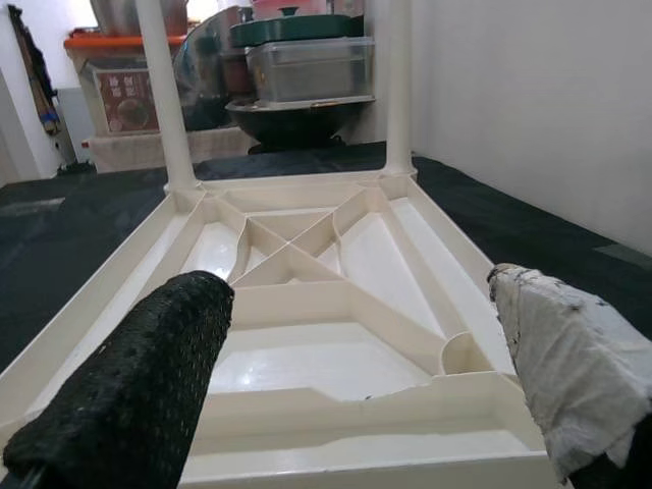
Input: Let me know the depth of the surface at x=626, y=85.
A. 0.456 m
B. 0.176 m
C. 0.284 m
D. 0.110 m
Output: A
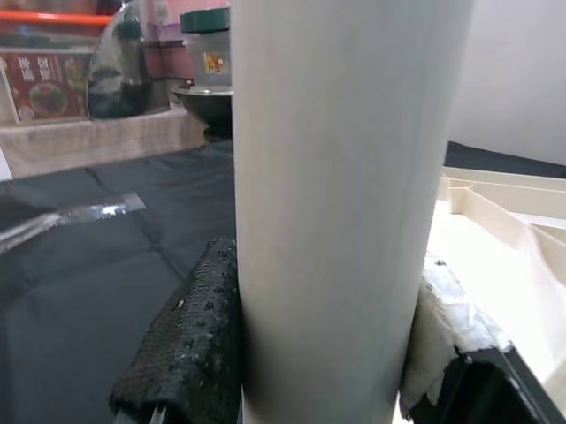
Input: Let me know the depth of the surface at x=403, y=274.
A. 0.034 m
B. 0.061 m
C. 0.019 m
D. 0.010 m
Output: B
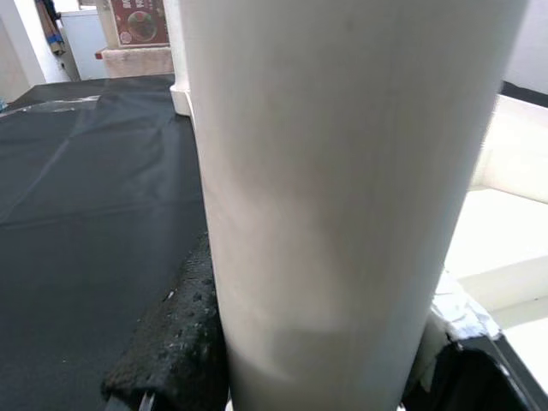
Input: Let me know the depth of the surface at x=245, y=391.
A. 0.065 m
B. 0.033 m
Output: A
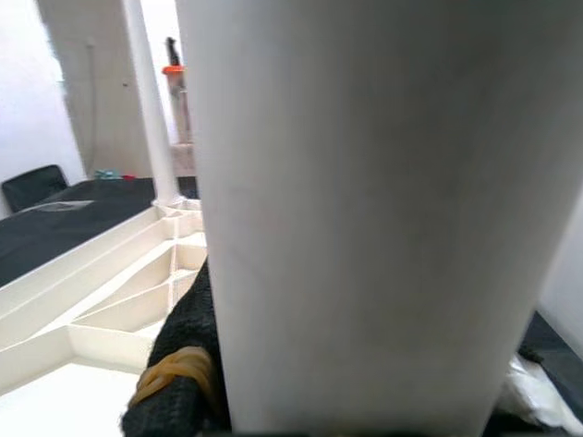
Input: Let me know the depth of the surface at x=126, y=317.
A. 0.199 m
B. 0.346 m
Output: B
